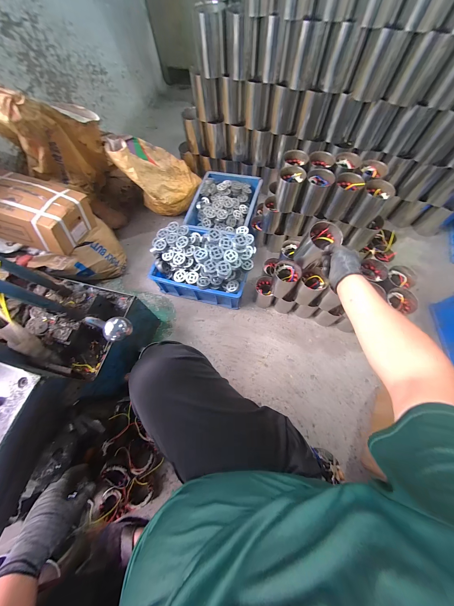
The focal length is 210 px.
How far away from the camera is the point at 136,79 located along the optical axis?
1.584 metres

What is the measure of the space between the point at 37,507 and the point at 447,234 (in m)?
1.841

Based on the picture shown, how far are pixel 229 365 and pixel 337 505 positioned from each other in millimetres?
666

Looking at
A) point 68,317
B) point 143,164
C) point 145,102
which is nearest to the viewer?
point 68,317

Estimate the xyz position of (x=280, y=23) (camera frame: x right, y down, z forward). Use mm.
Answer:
(182, -954, 721)

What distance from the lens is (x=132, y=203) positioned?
4.040 feet

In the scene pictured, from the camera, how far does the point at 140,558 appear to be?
29.9 cm

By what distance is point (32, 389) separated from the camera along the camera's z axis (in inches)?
17.36

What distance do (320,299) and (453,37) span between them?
2.745ft

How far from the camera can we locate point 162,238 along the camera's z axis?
885 millimetres

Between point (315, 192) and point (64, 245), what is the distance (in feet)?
3.201

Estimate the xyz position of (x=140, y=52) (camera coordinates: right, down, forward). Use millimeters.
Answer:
(-646, -1865, 1570)

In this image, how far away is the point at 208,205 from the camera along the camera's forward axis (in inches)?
40.88

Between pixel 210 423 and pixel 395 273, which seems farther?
pixel 395 273

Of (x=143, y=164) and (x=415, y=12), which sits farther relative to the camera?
(x=143, y=164)

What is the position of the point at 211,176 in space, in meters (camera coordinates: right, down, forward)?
(-0.082, -0.691, 1.147)

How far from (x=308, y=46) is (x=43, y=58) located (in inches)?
48.47

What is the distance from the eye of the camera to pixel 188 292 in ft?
3.136

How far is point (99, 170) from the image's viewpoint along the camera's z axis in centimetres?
95.3

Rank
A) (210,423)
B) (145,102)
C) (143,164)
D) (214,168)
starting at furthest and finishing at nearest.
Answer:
1. (145,102)
2. (214,168)
3. (143,164)
4. (210,423)

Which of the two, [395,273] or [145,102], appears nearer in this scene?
[395,273]

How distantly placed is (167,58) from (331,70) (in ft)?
6.119

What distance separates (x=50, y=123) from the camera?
0.688m
